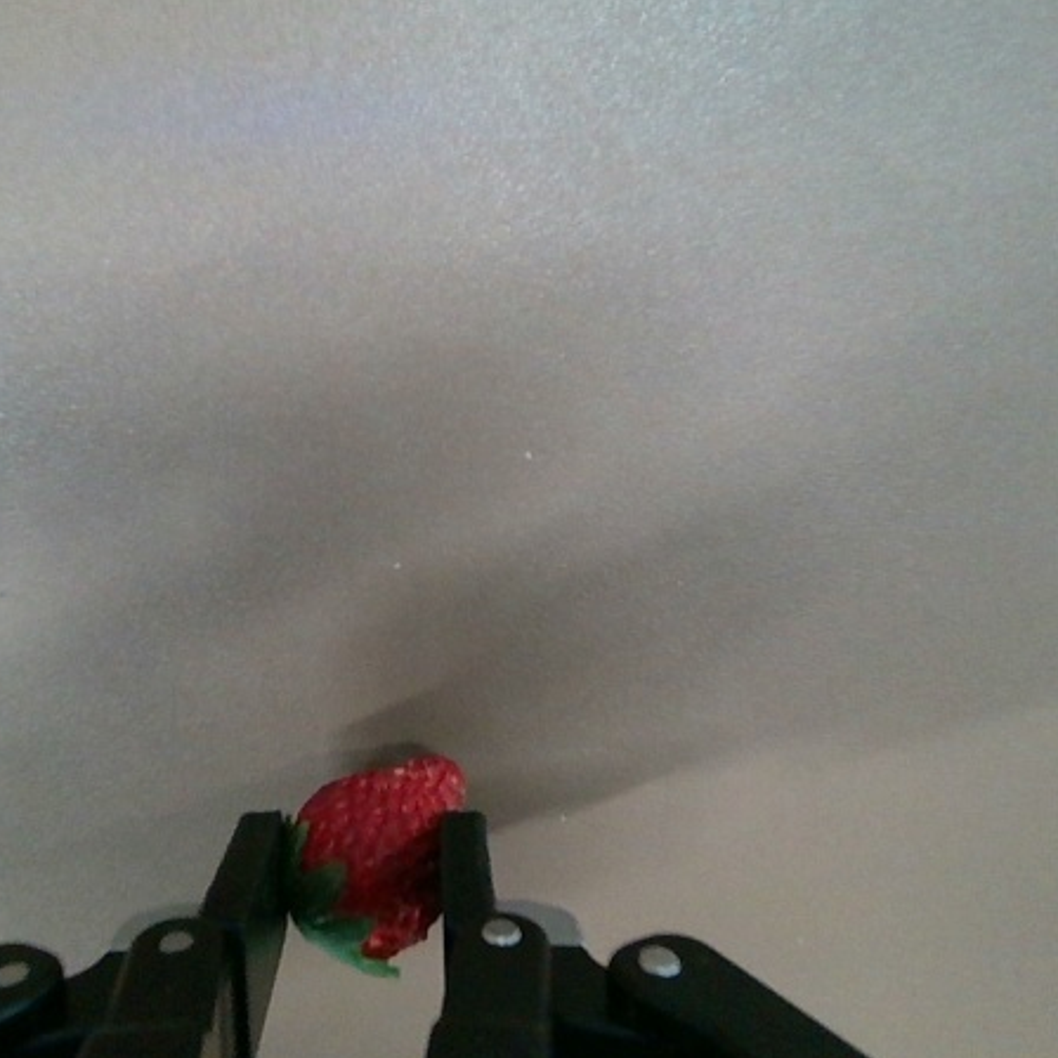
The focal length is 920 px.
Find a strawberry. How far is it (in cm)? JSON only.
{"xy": [364, 837], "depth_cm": 14.8}
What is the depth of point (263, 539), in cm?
16.2
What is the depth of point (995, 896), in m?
0.18
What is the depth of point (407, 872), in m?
0.15
